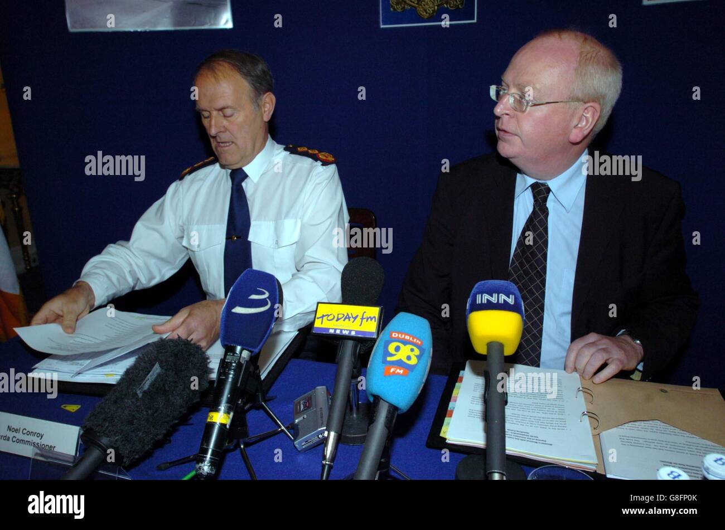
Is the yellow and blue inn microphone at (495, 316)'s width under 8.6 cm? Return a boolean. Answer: true
